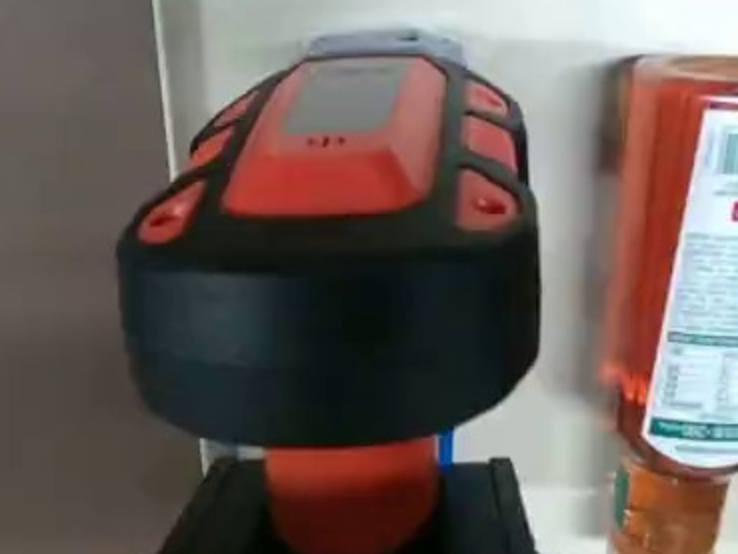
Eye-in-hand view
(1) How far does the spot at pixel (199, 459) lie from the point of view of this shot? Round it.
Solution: 35 centimetres.
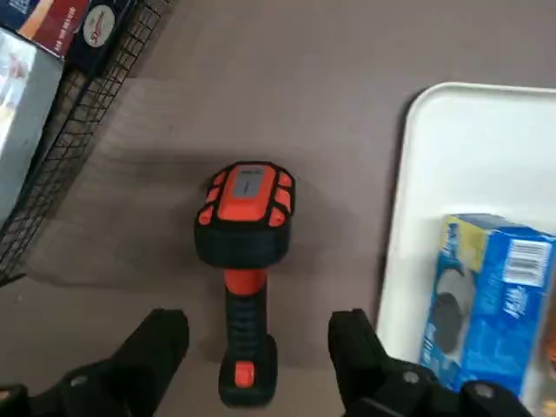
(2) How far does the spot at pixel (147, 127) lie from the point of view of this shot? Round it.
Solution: 30 centimetres.
